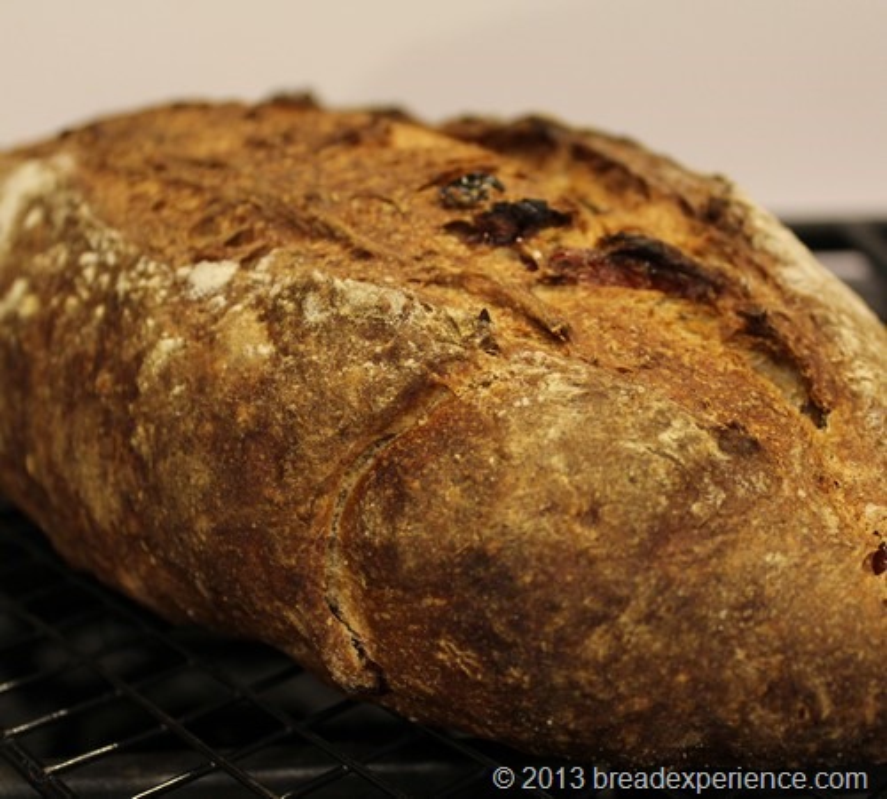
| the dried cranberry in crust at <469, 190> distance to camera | 40.0 centimeters |
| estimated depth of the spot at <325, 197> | 40.1 centimeters |
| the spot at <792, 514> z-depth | 35.1 centimeters |
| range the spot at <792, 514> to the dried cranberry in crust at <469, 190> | 9.3 centimeters |
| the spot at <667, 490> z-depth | 34.8 centimeters |
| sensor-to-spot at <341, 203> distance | 40.0 centimeters |
